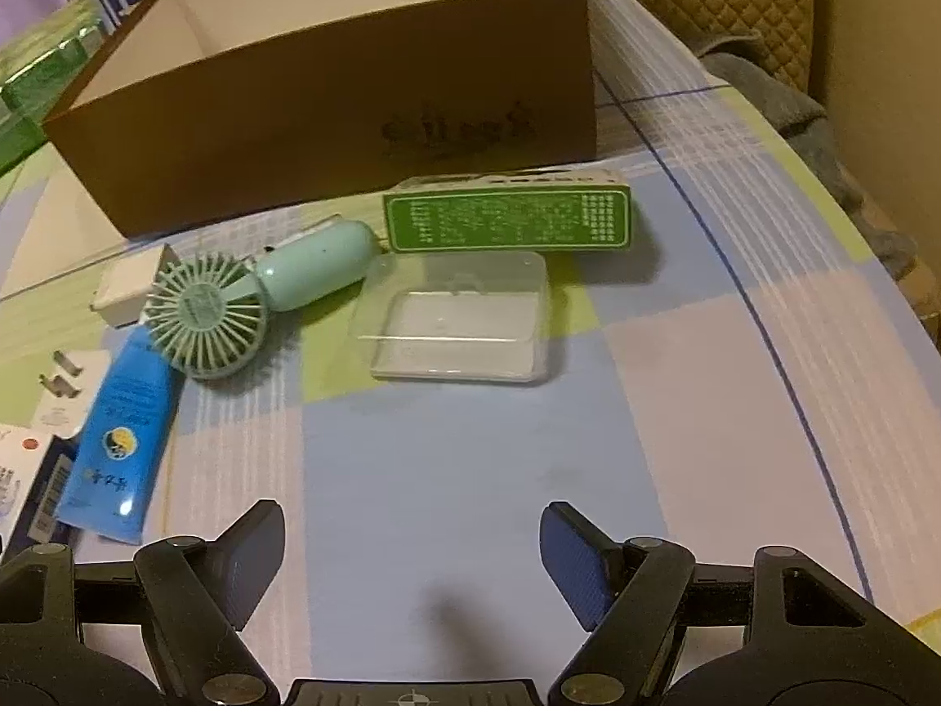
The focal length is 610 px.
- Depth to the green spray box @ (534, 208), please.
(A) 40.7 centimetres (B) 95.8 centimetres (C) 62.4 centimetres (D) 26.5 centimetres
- (D)
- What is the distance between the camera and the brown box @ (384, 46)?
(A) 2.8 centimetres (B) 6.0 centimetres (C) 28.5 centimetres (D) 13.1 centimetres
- (C)
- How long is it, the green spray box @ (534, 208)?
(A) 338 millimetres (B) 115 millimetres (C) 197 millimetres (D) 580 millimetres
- (B)
